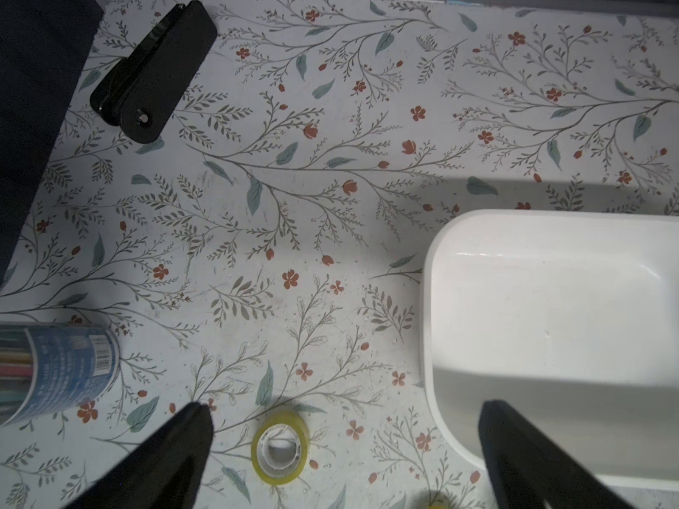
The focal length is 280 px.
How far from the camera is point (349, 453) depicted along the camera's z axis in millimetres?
243

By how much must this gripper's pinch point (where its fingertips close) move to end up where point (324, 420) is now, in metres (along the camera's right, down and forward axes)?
(-0.014, 0.085, 0.154)

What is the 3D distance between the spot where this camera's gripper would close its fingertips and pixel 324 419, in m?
0.18

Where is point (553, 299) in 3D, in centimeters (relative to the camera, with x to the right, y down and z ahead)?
(19.4, 3.8, 25.7)

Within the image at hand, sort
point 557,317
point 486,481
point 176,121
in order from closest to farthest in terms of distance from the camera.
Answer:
1. point 486,481
2. point 557,317
3. point 176,121

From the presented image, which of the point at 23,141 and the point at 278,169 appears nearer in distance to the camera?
the point at 278,169

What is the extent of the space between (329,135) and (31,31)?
371 mm

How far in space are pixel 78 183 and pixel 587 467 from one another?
0.53m

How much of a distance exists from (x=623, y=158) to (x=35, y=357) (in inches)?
20.94

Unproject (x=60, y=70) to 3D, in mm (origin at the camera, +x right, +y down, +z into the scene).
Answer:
(-357, -220, 367)

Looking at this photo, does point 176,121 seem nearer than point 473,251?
No

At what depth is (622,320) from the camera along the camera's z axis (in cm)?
25.1

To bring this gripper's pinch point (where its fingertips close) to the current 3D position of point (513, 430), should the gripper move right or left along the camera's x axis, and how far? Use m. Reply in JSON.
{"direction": "right", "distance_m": 0.047}

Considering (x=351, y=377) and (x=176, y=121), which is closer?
(x=351, y=377)

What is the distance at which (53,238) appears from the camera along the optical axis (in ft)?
0.97

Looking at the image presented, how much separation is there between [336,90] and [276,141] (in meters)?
0.09

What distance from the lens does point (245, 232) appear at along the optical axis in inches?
11.35

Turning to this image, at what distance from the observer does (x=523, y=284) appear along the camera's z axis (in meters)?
0.26

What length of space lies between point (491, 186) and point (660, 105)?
20.4cm

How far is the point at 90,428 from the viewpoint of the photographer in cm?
25.5

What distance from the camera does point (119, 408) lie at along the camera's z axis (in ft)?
0.84

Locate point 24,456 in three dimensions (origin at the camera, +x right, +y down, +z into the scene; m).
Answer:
(-0.276, 0.166, 0.252)

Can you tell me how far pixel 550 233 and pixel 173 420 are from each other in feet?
0.95

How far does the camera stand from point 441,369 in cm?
25.0

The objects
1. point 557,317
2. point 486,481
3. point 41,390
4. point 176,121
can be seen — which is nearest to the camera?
point 41,390

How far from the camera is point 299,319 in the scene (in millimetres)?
268

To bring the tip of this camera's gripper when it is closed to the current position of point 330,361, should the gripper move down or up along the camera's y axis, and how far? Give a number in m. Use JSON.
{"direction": "down", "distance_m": 0.040}
